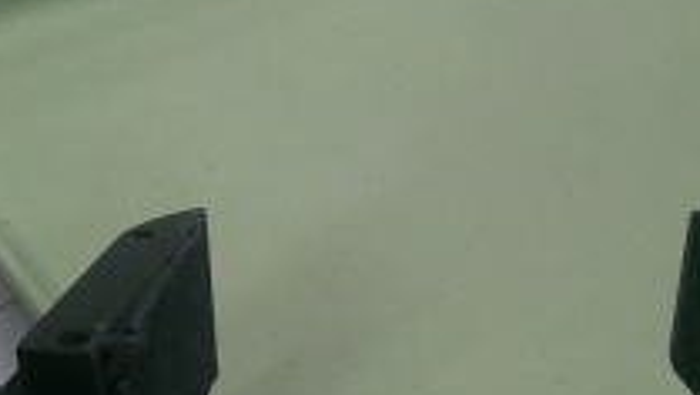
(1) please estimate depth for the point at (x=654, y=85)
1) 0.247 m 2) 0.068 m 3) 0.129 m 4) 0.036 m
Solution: 1
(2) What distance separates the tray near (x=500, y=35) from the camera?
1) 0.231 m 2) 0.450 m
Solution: 1
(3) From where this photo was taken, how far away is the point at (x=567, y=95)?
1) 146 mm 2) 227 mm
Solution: 2
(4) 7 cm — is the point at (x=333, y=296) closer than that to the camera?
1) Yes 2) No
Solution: 2
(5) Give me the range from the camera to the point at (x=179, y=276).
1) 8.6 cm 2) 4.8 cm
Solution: 1
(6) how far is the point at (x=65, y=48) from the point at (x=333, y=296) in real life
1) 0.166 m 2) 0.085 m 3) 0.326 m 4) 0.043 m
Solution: 2
